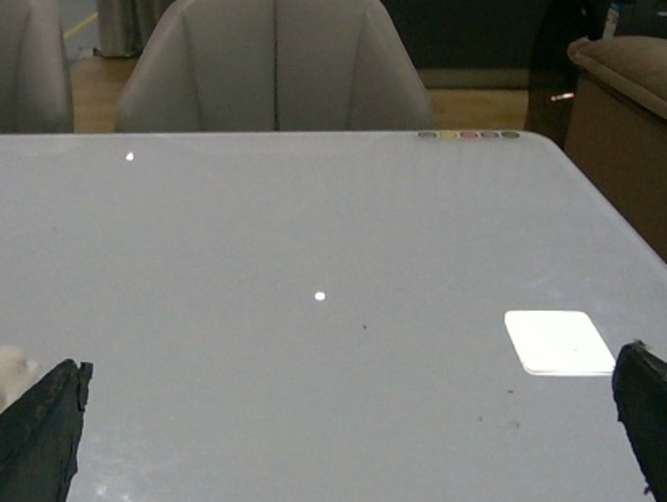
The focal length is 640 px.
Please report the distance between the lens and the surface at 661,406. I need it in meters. 0.094 m
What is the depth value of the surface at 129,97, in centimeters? 90.4 cm
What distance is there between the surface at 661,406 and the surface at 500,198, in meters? 0.677 m
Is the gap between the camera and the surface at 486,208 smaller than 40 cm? no
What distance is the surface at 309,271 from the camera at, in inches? 24.0 in
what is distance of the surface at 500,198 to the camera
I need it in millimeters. 750 mm
